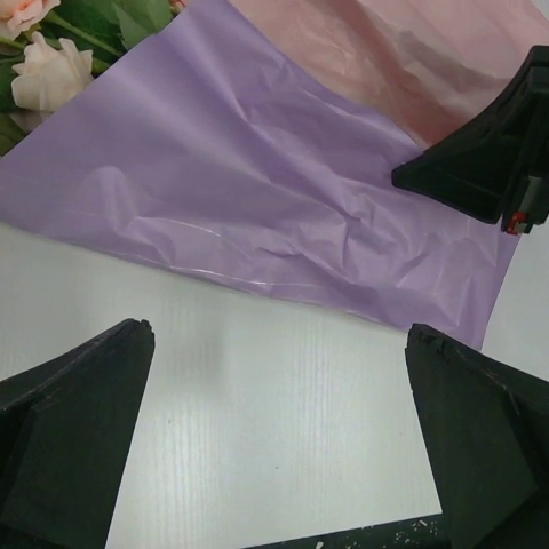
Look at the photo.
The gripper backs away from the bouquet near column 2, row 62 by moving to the right.
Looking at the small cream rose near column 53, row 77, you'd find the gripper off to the right in this shot.
